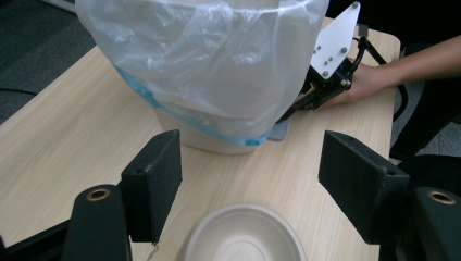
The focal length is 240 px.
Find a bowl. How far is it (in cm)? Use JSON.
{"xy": [245, 235], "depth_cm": 30.6}
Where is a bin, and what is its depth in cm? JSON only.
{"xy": [217, 71], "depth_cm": 18.5}
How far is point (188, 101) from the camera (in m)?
0.206
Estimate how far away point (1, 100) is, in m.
1.252
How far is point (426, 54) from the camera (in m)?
0.378
